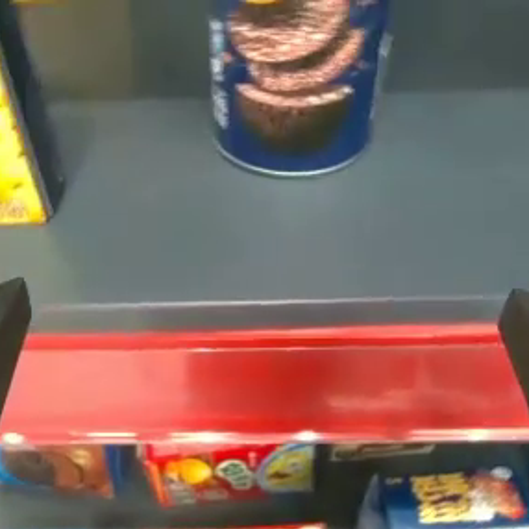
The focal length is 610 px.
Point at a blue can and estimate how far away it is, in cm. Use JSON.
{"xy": [300, 49], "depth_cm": 18.6}
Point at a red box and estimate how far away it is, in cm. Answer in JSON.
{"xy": [198, 472], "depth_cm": 51.9}
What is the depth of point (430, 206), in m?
0.213
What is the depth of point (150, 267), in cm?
20.1
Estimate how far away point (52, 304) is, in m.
0.193
